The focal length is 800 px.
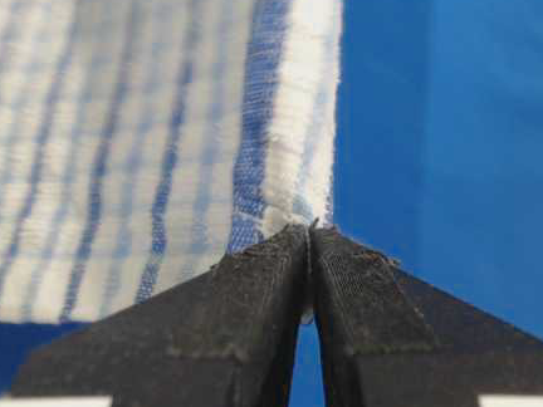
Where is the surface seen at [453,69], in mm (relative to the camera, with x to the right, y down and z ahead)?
(61, -45, 269)

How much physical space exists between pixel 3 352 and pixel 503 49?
190mm

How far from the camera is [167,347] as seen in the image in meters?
0.096

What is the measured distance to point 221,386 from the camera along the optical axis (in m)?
0.088

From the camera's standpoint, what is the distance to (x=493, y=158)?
25.8 centimetres

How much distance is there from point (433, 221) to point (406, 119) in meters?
0.036

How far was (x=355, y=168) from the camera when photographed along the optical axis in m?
0.259

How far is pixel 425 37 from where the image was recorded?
27.4cm

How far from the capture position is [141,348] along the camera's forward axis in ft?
0.313

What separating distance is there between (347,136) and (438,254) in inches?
1.93

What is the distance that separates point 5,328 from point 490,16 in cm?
19.0

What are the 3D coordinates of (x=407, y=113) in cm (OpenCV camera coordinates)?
(4.5, -3.0, 26.5)

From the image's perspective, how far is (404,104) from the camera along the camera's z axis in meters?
0.266

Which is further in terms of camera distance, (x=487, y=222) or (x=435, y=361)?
(x=487, y=222)

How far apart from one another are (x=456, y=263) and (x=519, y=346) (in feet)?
0.515

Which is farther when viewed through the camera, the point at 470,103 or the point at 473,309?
the point at 470,103

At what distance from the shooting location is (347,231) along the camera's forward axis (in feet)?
0.825

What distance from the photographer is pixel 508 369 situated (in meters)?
0.086

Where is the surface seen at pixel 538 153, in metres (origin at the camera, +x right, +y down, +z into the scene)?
(0.087, -0.016, 0.257)

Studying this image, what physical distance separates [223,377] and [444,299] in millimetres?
38

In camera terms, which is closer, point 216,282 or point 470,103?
point 216,282
